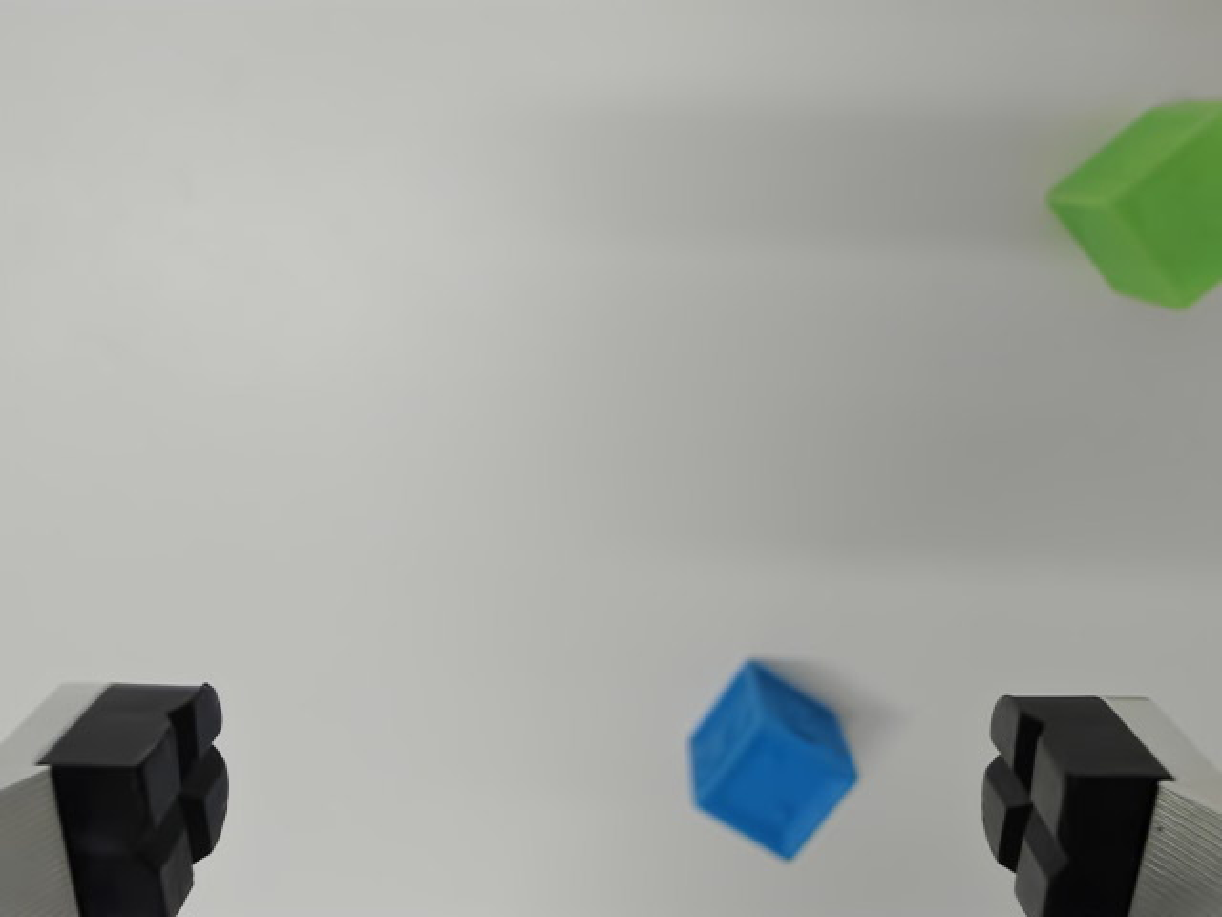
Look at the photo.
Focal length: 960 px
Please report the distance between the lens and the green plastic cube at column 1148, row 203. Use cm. 35.9 cm
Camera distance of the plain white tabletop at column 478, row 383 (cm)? 43.3 cm
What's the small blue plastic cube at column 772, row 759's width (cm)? 7.4 cm
